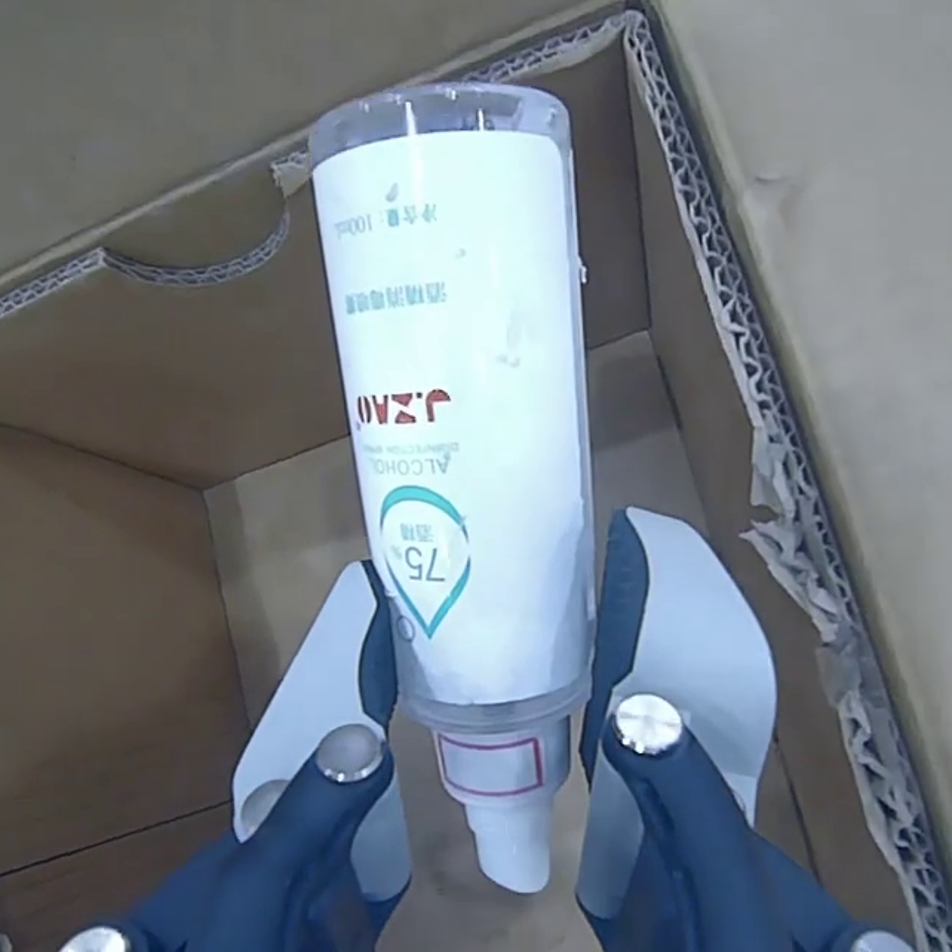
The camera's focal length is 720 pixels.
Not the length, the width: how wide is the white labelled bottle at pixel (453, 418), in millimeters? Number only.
33

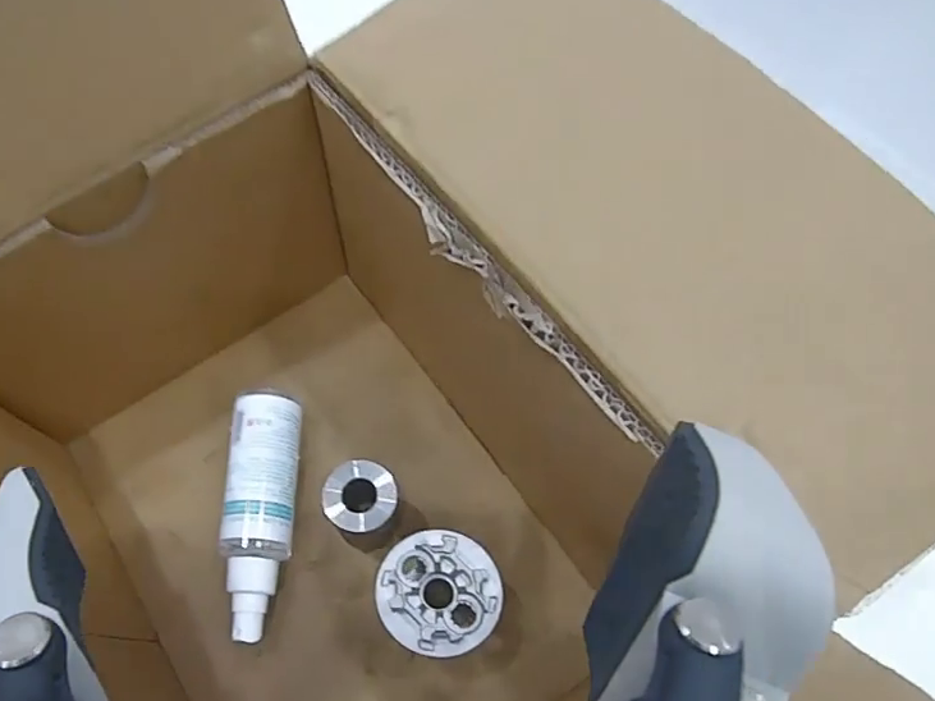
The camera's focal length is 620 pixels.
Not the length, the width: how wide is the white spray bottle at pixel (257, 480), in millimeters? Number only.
37

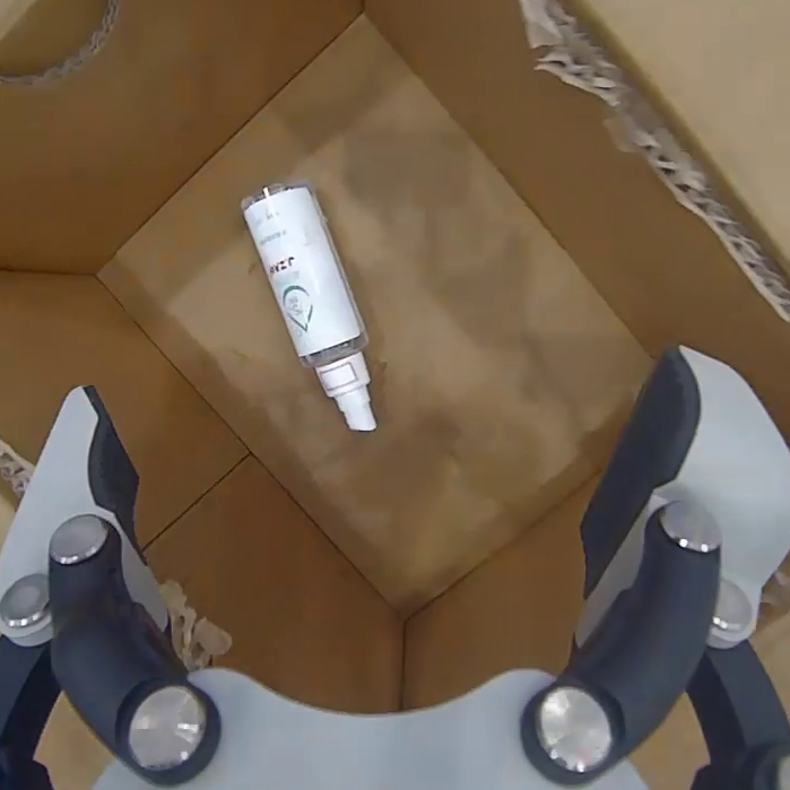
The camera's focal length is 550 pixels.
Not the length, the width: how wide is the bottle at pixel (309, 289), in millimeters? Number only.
37

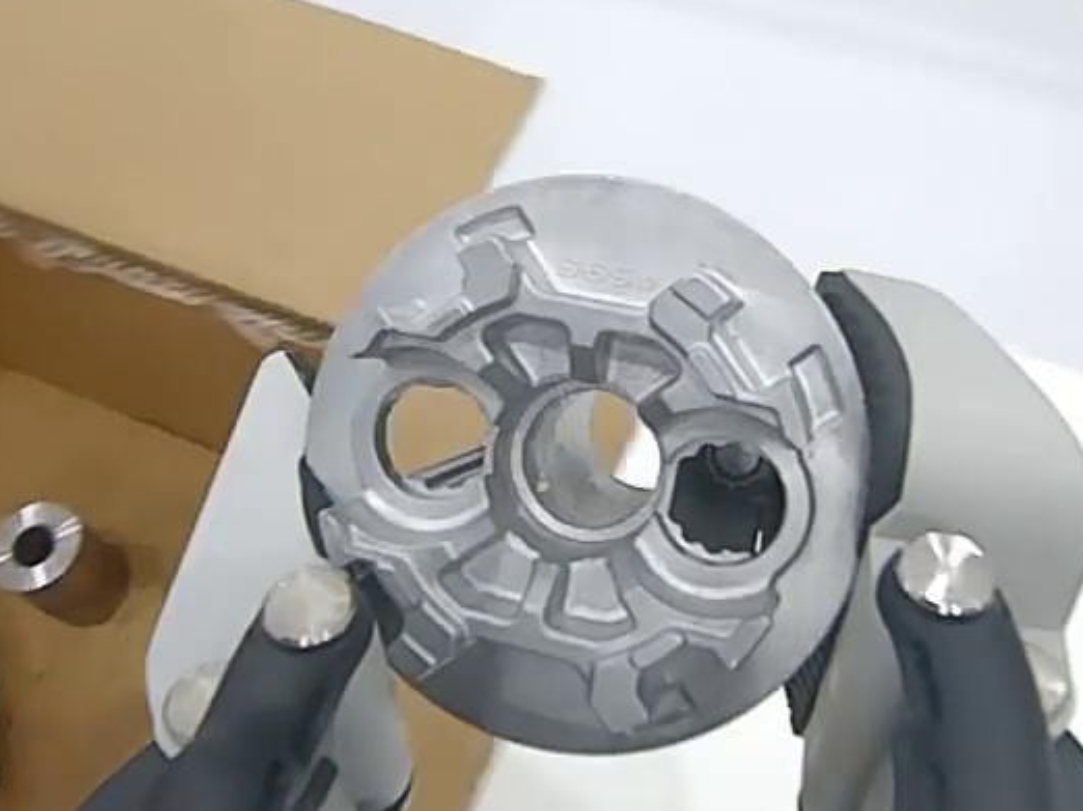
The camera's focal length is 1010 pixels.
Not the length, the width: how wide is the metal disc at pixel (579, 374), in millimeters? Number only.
57

